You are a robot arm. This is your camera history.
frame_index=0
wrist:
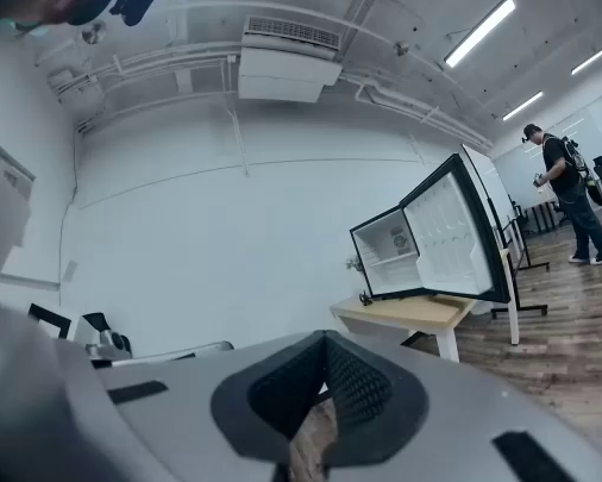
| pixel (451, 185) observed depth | 42cm |
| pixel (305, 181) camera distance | 170cm |
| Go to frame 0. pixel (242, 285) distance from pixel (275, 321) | 39cm |
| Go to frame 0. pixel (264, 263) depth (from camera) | 143cm |
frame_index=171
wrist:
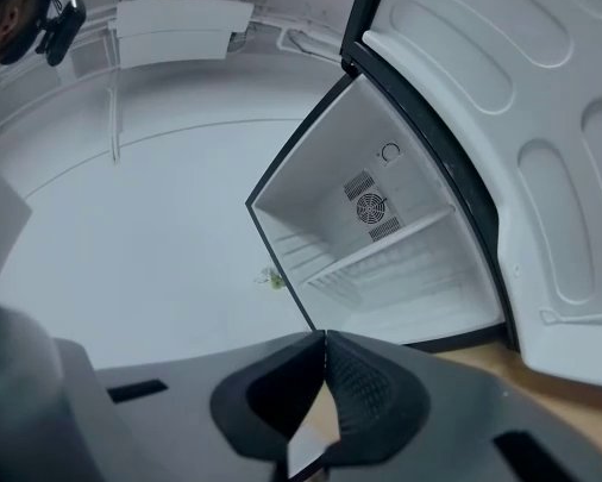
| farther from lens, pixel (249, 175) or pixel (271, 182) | pixel (249, 175) |
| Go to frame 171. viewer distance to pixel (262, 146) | 118cm |
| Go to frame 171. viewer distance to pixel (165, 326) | 67cm |
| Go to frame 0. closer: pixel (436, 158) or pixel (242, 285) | pixel (242, 285) |
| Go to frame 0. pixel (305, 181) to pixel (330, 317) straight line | 127cm |
